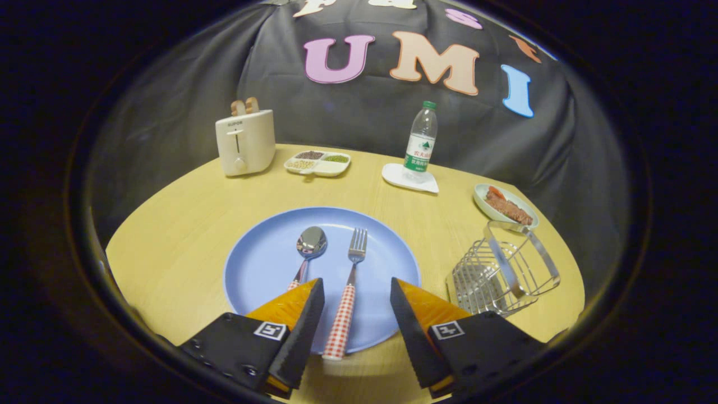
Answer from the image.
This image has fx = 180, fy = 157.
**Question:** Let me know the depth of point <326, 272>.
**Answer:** 18.8 centimetres

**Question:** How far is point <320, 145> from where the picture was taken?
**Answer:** 70.3 centimetres

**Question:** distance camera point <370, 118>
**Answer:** 60.4 centimetres

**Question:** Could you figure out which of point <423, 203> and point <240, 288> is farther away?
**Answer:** Point <423, 203>

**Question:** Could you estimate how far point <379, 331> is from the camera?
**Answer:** 12.7 centimetres

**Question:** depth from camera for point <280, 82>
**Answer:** 53.4 centimetres

